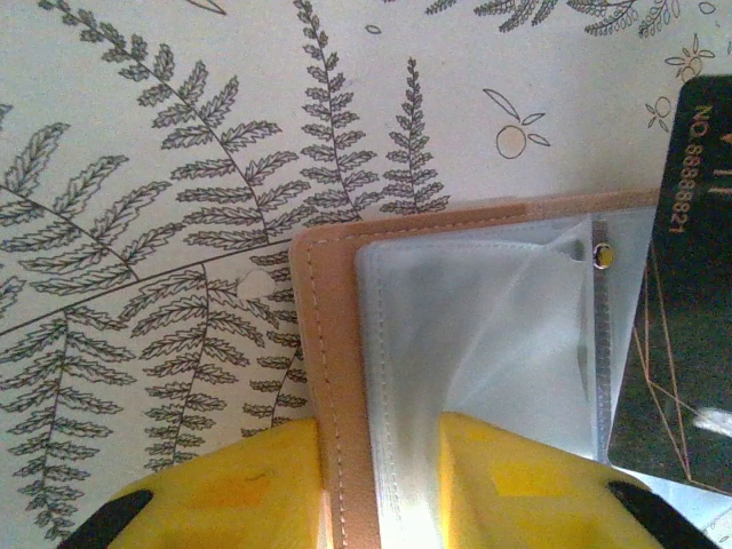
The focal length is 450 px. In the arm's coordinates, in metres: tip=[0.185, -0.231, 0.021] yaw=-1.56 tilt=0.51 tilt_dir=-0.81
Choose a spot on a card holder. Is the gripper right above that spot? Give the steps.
Card holder: at (326, 343)
Where the gripper would land: (378, 438)
Gap right in the image ≈ -0.010 m
Gap up in the image ≈ 0.021 m
Image right, in the arm's axes = (cos(yaw), sin(yaw)) = (cos(-1.56), sin(-1.56)) = (0.011, -1.000)
Image up, in the arm's axes = (-sin(yaw), cos(yaw)) = (1.000, 0.011)
Move = gap right · image right + gap up · image up = -0.010 · (0.011, -1.000) + 0.021 · (1.000, 0.011) = (0.021, 0.010) m
Goal = tip + move = (0.185, -0.231) + (0.021, 0.010) = (0.206, -0.221) m
Distance to move = √(0.021² + 0.010²) = 0.023 m
Lined up (within 0.02 m)? 0.023 ≥ 0.02, so no
